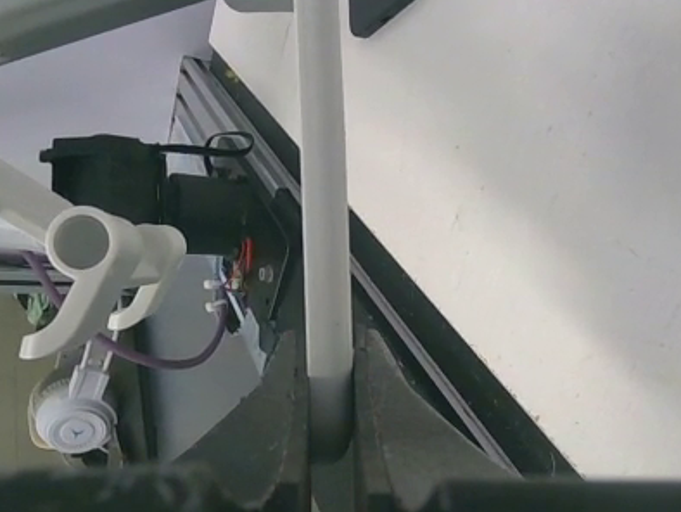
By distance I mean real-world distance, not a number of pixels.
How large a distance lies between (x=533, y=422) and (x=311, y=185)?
7.61 inches

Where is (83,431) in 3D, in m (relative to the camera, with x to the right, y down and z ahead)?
(-0.328, 0.224, 0.856)

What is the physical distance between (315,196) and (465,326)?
0.206 meters

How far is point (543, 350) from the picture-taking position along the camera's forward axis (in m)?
0.261

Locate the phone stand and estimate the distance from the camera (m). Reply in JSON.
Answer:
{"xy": [315, 97], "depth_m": 0.111}

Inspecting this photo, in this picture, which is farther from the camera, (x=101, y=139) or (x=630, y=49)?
(x=101, y=139)

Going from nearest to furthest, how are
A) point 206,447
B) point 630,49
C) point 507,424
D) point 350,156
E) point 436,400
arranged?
point 206,447 < point 630,49 < point 507,424 < point 436,400 < point 350,156

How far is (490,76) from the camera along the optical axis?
29.9cm

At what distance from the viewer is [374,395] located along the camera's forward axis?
0.104m

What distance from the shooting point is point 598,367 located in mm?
237

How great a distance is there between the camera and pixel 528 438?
0.893ft

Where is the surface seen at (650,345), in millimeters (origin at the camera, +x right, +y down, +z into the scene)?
(102, 29, 219)

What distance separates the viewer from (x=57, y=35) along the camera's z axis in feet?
0.458

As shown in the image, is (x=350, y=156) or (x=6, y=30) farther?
(x=350, y=156)

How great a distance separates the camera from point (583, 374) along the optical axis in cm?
24.3

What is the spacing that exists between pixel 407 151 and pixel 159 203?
21.1 cm

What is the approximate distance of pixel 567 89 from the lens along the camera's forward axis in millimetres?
258

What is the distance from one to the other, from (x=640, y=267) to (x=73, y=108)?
2.295ft
